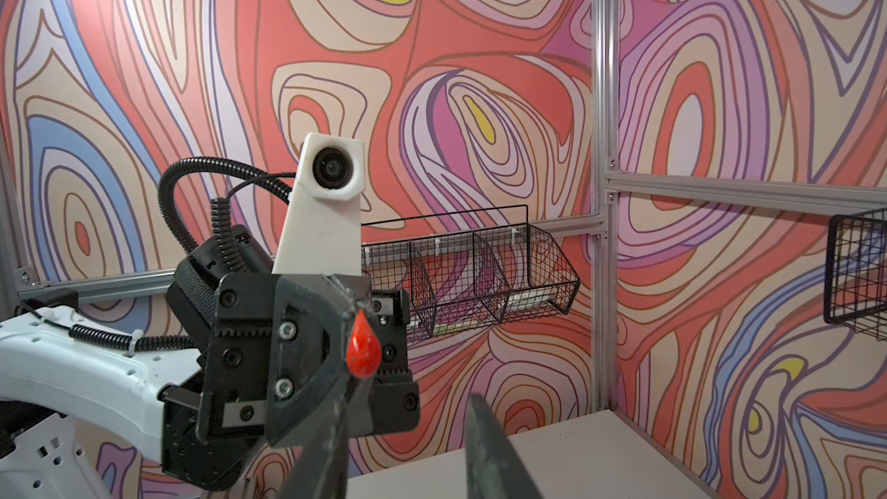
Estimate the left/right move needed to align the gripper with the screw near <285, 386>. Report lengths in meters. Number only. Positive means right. -0.052
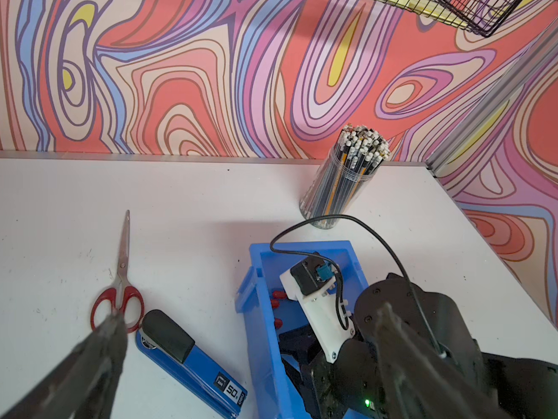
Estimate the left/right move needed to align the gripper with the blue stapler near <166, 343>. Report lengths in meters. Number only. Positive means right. -0.091
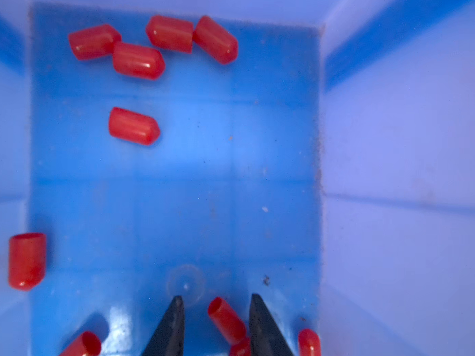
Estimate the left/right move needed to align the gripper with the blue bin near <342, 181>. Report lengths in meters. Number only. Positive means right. 0.049
